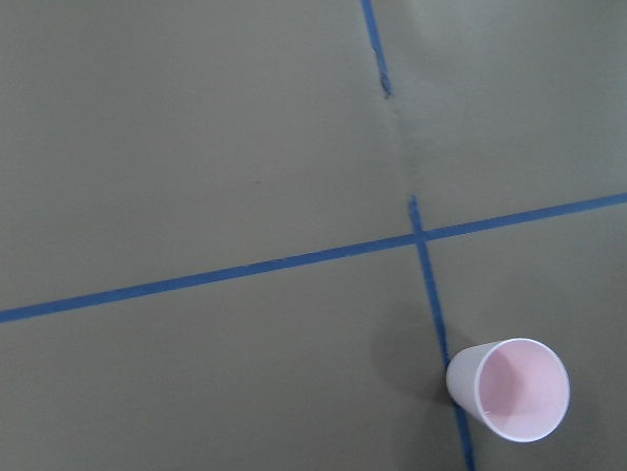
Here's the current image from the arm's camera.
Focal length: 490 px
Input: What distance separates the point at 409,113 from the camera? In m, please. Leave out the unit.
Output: 0.497
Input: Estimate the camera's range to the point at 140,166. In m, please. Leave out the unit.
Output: 0.455
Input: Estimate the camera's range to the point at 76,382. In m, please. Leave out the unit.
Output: 0.414
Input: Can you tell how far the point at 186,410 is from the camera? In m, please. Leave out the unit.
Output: 0.420
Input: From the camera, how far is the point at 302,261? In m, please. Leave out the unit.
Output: 0.456
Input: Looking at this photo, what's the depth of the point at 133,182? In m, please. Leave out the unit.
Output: 0.452
